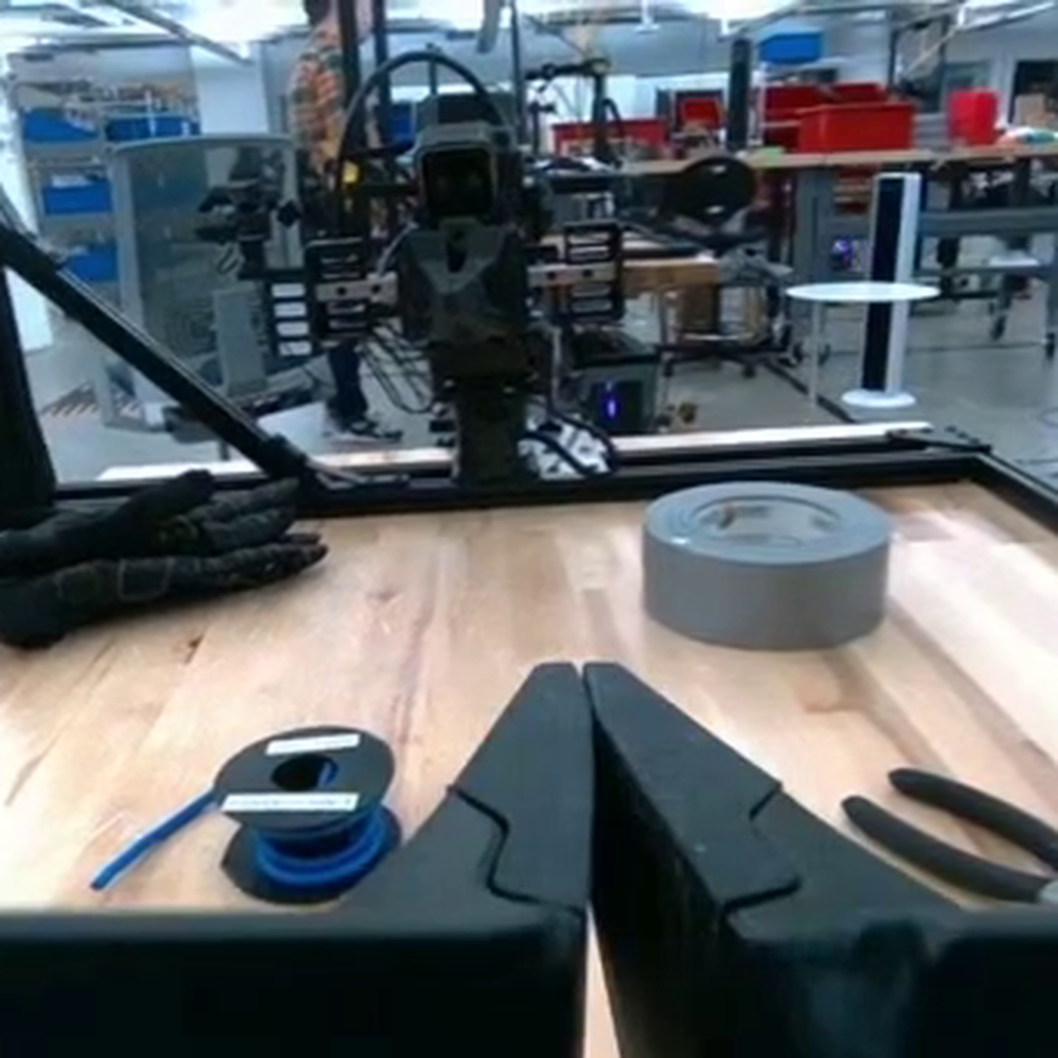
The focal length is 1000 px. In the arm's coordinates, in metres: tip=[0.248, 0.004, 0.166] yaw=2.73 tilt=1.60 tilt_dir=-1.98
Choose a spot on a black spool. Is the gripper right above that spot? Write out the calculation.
Black spool: at (300, 788)
Going straight down, the gripper lands: below the picture
Gap right in the picture ≈ -0.090 m
Gap up in the picture ≈ 0.236 m
Picture right, in the arm's axes = (cos(yaw), sin(yaw)) = (cos(2.73), sin(2.73)) = (-0.916, 0.400)
Picture up, in the arm's axes = (-sin(yaw), cos(yaw)) = (-0.400, -0.916)
Move = gap right × picture right + gap up × picture up = -0.090 × (-0.916, 0.400) + 0.236 × (-0.400, -0.916) = (-0.012, -0.252) m
Target = tip + move = (0.248, 0.004) + (-0.012, -0.252) = (0.236, -0.248) m
Distance to move = √((-0.012)² + (-0.252)²) = 0.252 m
Lined up (within 0.02 m)? 0.252 ≥ 0.02, so no
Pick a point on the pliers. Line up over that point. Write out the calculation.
Pliers: at (960, 865)
Going straight down, the gripper lands: below the picture
Gap right in the picture ≈ 0.146 m
Gap up in the picture ≈ 0.196 m
Picture right, in the arm's axes = (cos(yaw), sin(yaw)) = (cos(2.73), sin(2.73)) = (-0.916, 0.400)
Picture up, in the arm's axes = (-sin(yaw), cos(yaw)) = (-0.400, -0.916)
Move = gap right × picture right + gap up × picture up = 0.146 × (-0.916, 0.400) + 0.196 × (-0.400, -0.916) = (-0.212, -0.121) m
Target = tip + move = (0.248, 0.004) + (-0.212, -0.121) = (0.036, -0.117) m
Distance to move = √((-0.212)² + (-0.121)²) = 0.244 m
Already lined up (within 0.02 m)? 0.244 ≥ 0.02, so no
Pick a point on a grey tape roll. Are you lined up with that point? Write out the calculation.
Grey tape roll: at (760, 550)
Going straight down, the gripper lands: below the picture
Gap right in the picture ≈ 0.123 m
Gap up in the picture ≈ 0.392 m
Picture right, in the arm's axes = (cos(yaw), sin(yaw)) = (cos(2.73), sin(2.73)) = (-0.916, 0.400)
Picture up, in the arm's axes = (-sin(yaw), cos(yaw)) = (-0.400, -0.916)
Move = gap right × picture right + gap up × picture up = 0.123 × (-0.916, 0.400) + 0.392 × (-0.400, -0.916) = (-0.269, -0.310) m
Target = tip + move = (0.248, 0.004) + (-0.269, -0.310) = (-0.021, -0.306) m
Distance to move = √((-0.269)² + (-0.310)²) = 0.410 m
Lined up (within 0.02 m)? 0.410 ≥ 0.02, so no
